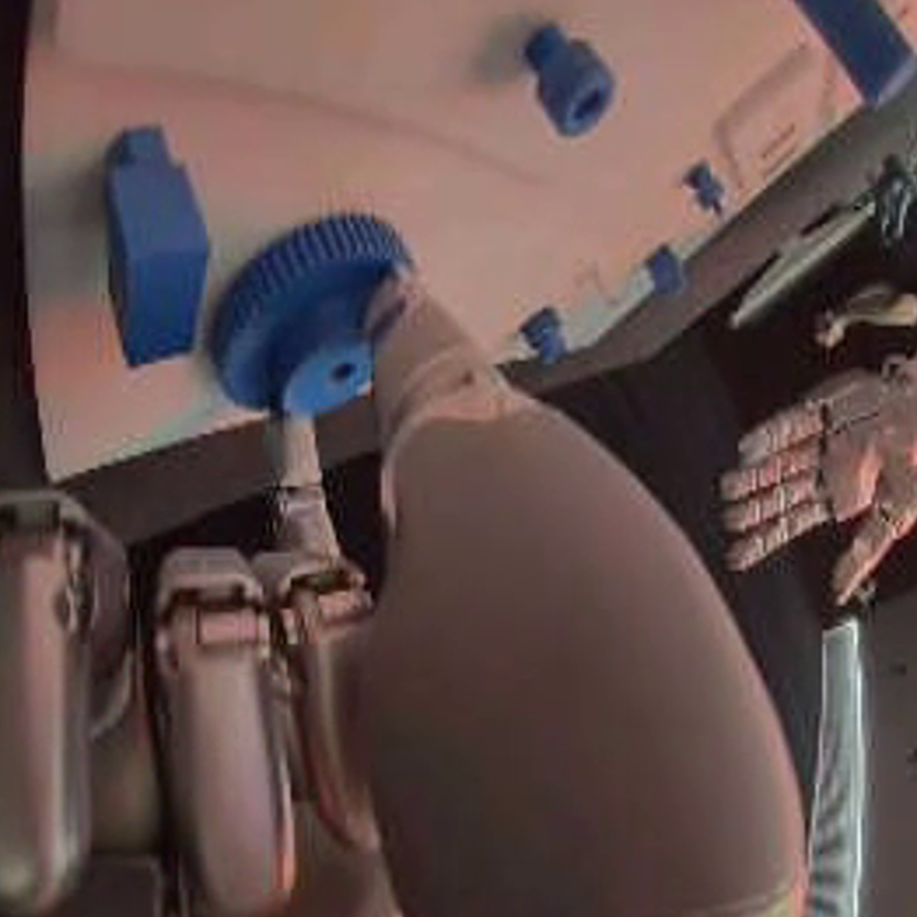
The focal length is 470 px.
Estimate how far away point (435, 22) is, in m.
0.062
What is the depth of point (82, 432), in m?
0.116
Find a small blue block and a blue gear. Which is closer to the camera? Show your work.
Small blue block: at (159, 243), depth ~ 5.4 cm
Blue gear: at (288, 330), depth ~ 11.3 cm
Comparison: 5.4 < 11.3
Closer to the camera: small blue block
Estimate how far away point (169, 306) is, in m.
0.062
